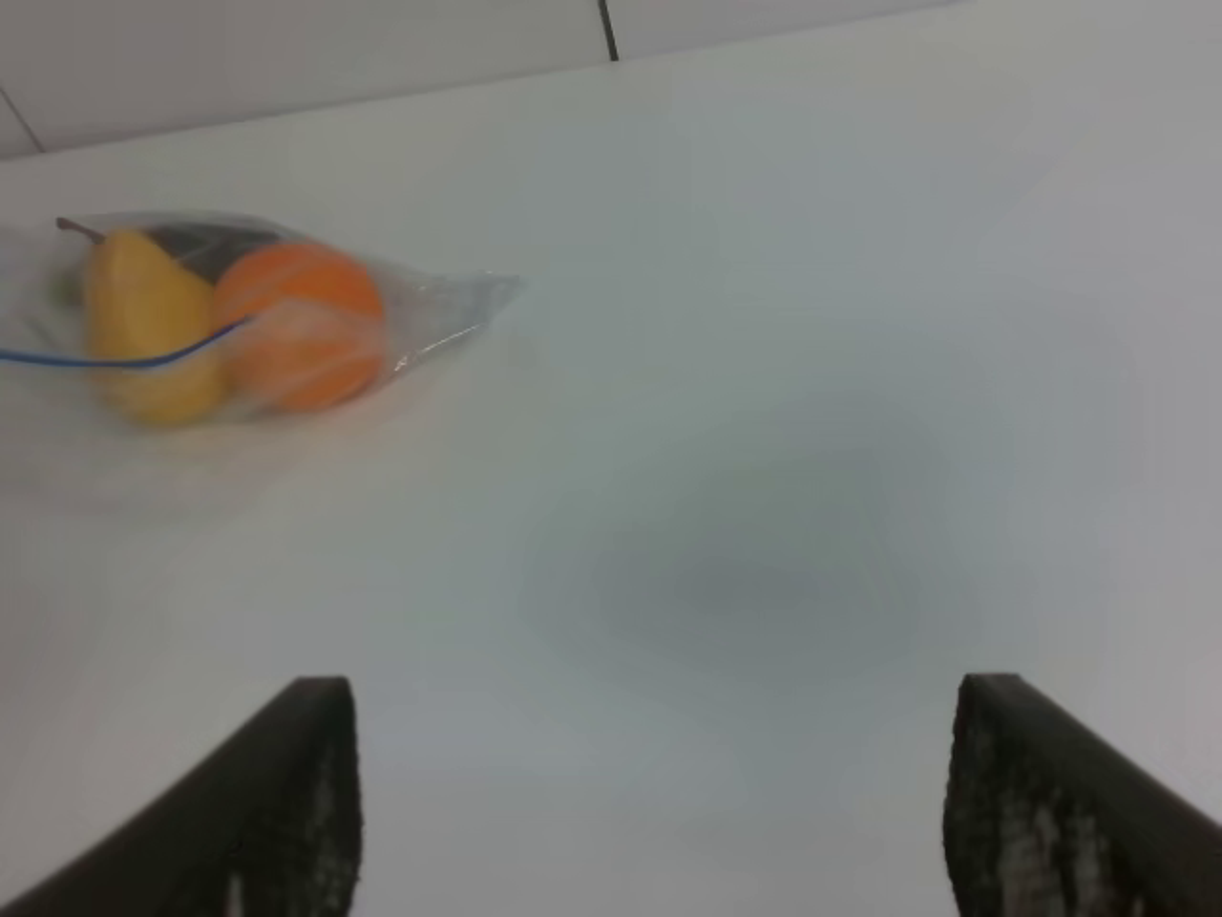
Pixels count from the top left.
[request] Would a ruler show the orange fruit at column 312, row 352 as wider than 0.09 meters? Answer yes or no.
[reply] No.
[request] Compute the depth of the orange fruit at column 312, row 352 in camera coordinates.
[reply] 20.2 inches.
